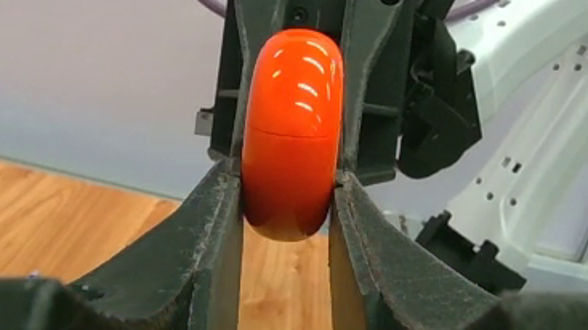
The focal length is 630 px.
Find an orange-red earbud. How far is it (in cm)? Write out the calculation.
Location: (295, 103)
Endpoints: (280, 239), (303, 29)
Apparent span = sqrt((303 - 280)^2 + (239 - 29)^2) = 211 px
Actual span: about 4.5 cm
Depth = focal length * actual span / apparent span = 630 * 4.5 / 211 = 13.4 cm
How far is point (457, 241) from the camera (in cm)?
48.3
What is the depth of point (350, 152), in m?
0.17
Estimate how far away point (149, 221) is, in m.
0.70
